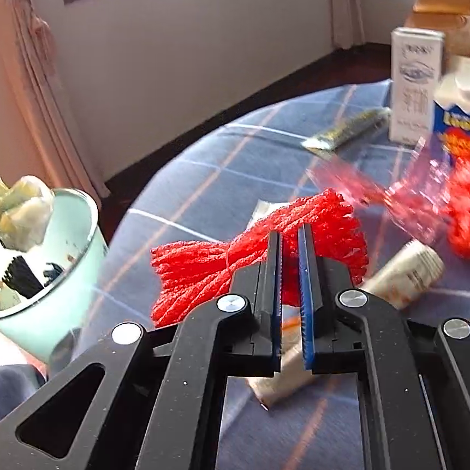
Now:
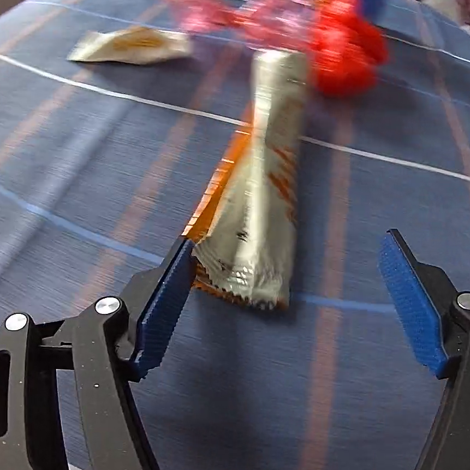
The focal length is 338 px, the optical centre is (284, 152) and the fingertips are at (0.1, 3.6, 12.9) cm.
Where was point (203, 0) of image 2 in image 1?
[354, 183]
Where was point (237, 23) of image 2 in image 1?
[386, 202]
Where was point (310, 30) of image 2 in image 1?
[445, 202]
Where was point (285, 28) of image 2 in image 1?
[425, 205]
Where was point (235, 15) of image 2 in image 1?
[384, 195]
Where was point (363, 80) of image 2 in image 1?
out of view
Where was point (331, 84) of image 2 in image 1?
[467, 248]
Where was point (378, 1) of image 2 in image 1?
out of view
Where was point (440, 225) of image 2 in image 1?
out of view
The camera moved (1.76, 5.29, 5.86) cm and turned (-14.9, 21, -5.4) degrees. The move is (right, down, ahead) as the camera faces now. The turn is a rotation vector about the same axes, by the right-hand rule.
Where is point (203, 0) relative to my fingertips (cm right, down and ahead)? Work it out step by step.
In image 1: (354, 183)
Lens distortion: too large to triangulate
Depth by eye: about 22.3 cm
Right of the camera: about -5.9 cm
Down from the camera: about -11.0 cm
From the fingertips = (right, down, depth) - fingertips = (-5.9, -11.0, 22.3) - (0.1, 3.6, 12.9) = (-6.0, -14.6, 9.4) cm
If I closed now, would that point be between the fingertips? no
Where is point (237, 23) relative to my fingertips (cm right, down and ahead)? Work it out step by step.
In image 1: (386, 202)
Lens distortion: too large to triangulate
Depth by eye: about 21.1 cm
Right of the camera: about -3.1 cm
Down from the camera: about -8.6 cm
From the fingertips = (right, down, depth) - fingertips = (-3.1, -8.6, 21.1) - (0.1, 3.6, 12.9) = (-3.2, -12.2, 8.2) cm
If I closed now, would that point be between the fingertips? no
